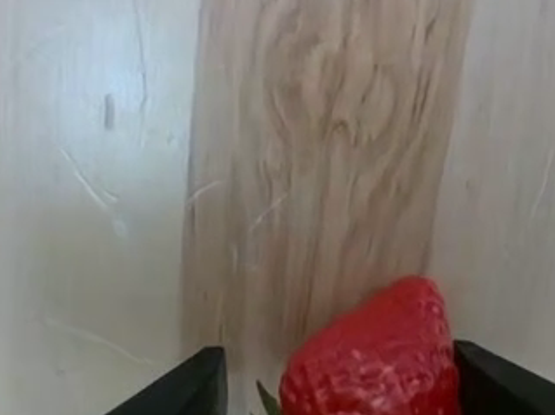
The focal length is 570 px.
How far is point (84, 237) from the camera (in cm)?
10.5
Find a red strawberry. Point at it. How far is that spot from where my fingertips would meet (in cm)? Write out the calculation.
Where the fingertips would meet: at (334, 370), depth ~ 11.0 cm
Red strawberry: at (371, 375), depth ~ 8.6 cm
Forward = object depth - fingertip depth = 8.6 - 11.0 = -2.4 cm
Right of the fingertips ~ 0.3 cm
Down from the fingertips ~ -0.3 cm
Straight-line distance = sqrt(forward**2 + right**2 + down**2) = sqrt((-2.4)**2 + 0.3**2 + (-0.3)**2) = 2.4 cm
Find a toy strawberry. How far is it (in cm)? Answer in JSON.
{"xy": [367, 414], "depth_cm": 8.4}
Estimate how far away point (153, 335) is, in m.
0.110
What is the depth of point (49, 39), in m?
0.095
